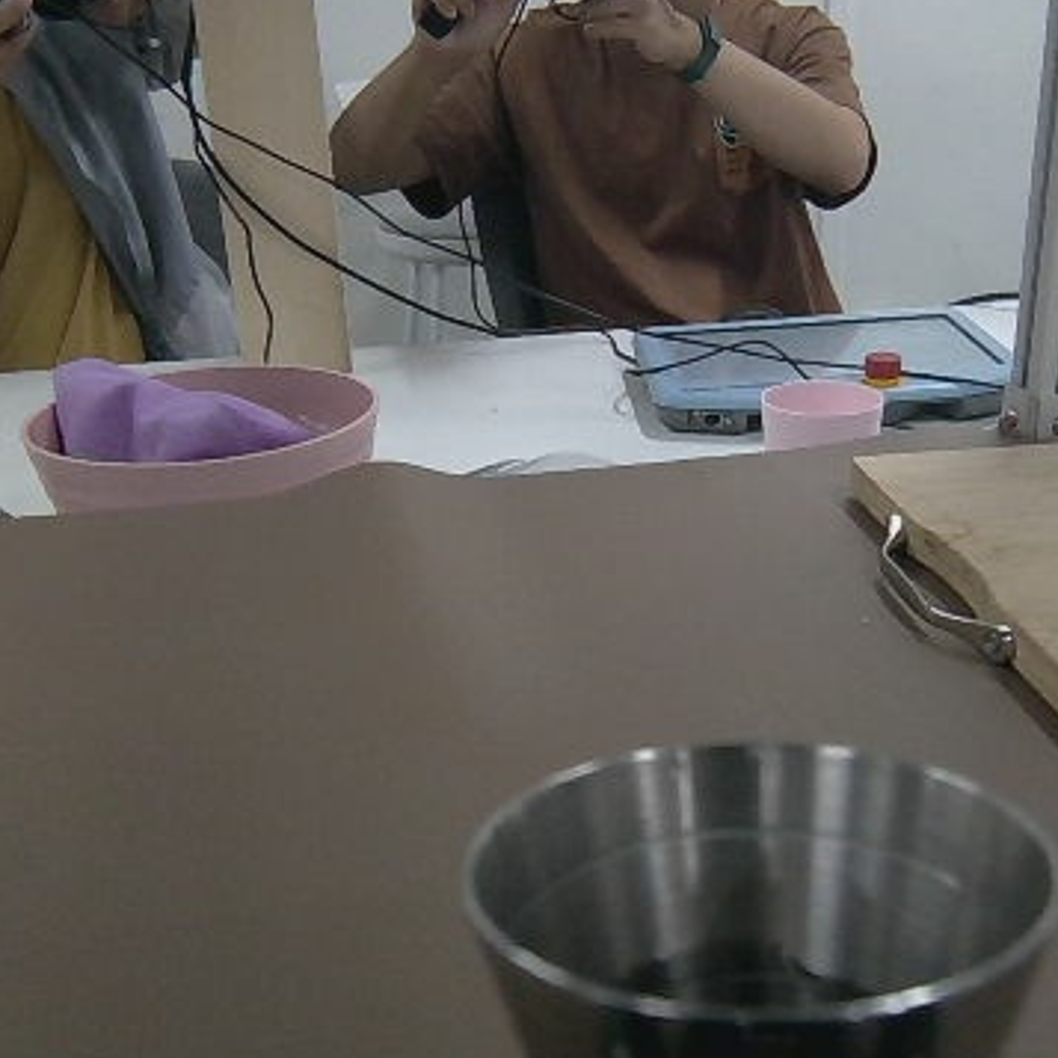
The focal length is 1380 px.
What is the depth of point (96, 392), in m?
0.776
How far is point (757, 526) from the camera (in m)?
0.589
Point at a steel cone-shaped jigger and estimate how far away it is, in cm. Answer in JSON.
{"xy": [763, 952], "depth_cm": 18.1}
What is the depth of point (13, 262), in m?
1.370
